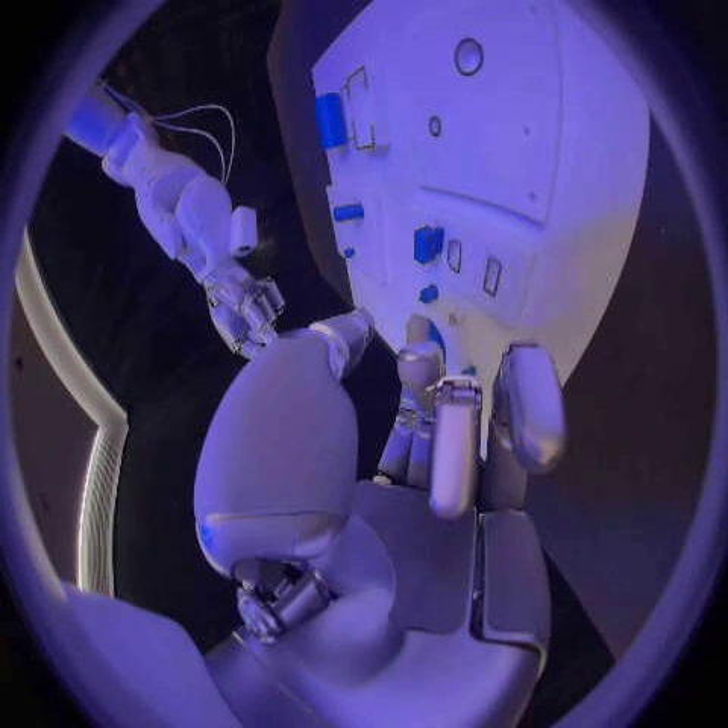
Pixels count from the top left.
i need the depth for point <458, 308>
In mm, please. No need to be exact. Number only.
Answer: 188
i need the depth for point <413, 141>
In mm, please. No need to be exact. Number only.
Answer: 136
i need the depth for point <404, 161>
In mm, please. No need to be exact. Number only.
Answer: 157
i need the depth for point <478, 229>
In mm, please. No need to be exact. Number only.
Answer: 128
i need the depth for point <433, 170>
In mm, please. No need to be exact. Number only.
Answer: 132
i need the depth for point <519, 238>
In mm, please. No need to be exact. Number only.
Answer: 103
